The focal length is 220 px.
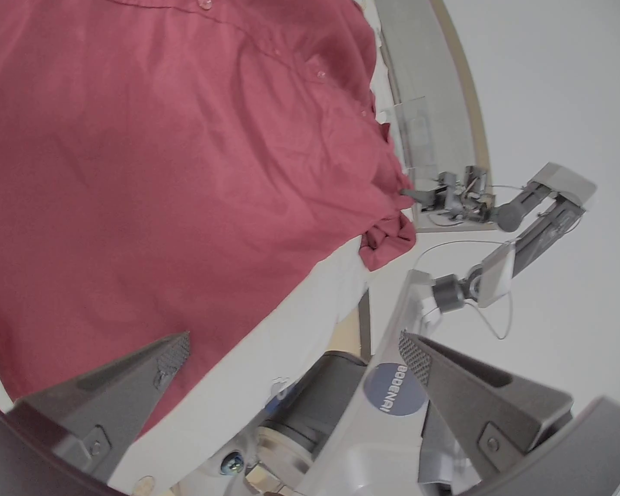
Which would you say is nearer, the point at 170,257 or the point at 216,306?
the point at 170,257

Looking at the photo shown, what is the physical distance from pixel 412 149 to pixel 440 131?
456mm

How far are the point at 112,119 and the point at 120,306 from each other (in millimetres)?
94

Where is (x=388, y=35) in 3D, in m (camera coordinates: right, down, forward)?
(0.434, -1.076, 0.828)

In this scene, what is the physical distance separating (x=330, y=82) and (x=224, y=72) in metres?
0.219

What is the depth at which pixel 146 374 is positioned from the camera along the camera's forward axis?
59 mm

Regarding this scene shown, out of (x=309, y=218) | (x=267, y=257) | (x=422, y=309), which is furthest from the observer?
(x=422, y=309)

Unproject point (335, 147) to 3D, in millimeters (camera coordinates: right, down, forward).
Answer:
(38, -140, 293)

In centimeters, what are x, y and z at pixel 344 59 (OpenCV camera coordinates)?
(5.6, -26.9, 25.6)

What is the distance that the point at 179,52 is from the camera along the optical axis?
0.095m

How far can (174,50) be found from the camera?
3.61 inches

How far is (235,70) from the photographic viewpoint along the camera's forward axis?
0.430 ft

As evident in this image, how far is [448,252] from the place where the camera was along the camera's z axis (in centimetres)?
104.8

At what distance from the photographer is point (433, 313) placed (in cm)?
46.1

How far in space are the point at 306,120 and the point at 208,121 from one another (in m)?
0.143

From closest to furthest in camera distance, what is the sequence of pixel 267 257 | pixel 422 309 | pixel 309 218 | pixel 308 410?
pixel 267 257, pixel 309 218, pixel 308 410, pixel 422 309

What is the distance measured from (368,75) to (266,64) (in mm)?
292

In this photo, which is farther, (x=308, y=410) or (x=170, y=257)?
(x=308, y=410)

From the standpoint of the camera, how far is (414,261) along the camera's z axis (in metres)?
1.154

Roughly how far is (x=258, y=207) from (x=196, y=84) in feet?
0.319

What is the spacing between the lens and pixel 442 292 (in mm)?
465

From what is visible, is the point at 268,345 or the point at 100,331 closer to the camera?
the point at 100,331

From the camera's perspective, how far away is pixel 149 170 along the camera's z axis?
9.6cm
